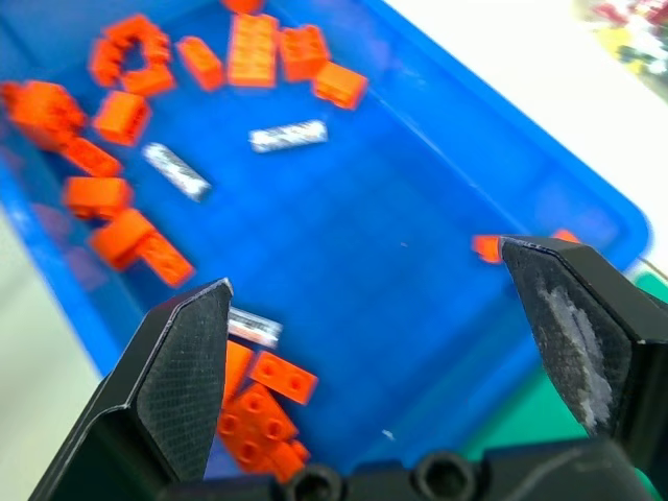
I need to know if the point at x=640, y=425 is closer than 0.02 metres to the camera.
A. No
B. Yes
A
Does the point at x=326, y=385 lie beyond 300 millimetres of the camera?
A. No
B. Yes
A
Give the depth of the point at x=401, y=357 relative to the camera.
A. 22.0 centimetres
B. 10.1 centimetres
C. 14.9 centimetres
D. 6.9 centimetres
A
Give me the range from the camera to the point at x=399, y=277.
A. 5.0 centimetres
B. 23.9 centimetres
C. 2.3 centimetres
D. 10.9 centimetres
B
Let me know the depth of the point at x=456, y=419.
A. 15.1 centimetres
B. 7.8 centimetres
A
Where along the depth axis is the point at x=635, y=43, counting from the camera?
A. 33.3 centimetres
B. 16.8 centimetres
A
